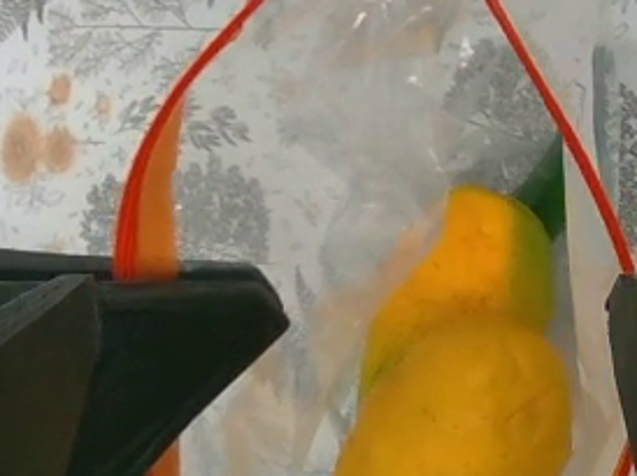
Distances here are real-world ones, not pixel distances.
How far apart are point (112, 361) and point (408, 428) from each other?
0.390 feet

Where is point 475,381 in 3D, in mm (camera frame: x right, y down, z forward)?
(46, 42, 269)

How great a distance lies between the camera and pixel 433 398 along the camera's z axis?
271 millimetres

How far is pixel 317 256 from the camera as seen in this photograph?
463 millimetres

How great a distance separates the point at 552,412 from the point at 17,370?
19.0 cm

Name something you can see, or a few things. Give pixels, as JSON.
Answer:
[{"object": "zip-top bag", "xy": [382, 56]}]

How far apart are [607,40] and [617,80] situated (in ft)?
0.056

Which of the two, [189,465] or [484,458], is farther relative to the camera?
[189,465]

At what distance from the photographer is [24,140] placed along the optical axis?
0.612 m

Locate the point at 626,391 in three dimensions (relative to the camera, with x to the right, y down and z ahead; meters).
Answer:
(0.047, 0.023, 0.139)

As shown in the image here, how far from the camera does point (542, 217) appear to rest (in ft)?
1.148

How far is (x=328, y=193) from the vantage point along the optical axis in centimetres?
45.7

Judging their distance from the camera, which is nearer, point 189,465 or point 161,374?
point 161,374

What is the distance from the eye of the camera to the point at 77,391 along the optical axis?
143 millimetres

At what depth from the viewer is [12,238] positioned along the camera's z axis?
622 millimetres

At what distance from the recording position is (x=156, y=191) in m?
0.181

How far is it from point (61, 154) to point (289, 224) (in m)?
0.193
